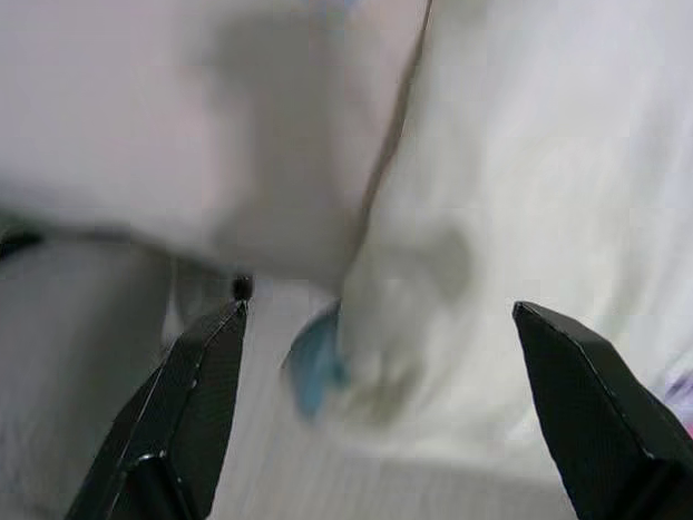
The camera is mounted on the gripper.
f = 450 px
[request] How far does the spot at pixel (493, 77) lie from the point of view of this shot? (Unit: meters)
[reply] 0.187 m
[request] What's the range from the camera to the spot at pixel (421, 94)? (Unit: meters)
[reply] 0.197 m
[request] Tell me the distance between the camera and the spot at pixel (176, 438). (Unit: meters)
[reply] 0.070 m
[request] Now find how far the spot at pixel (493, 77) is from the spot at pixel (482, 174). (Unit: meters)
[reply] 0.039 m
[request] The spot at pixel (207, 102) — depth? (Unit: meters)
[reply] 0.226 m
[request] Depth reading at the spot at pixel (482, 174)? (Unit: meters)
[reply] 0.197 m
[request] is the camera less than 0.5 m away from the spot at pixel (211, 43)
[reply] yes
